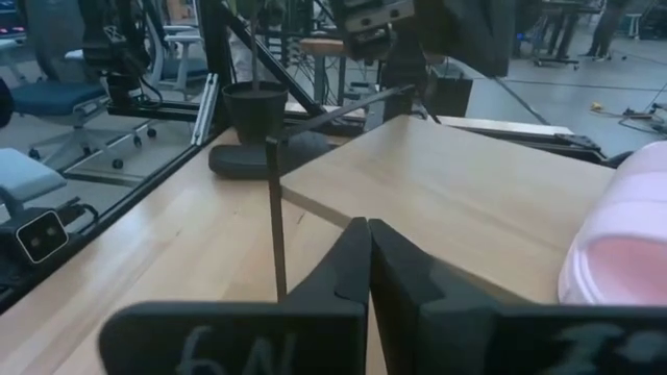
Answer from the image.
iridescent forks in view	false
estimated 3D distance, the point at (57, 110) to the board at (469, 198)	2.65 m
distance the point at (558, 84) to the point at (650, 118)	1.01 m
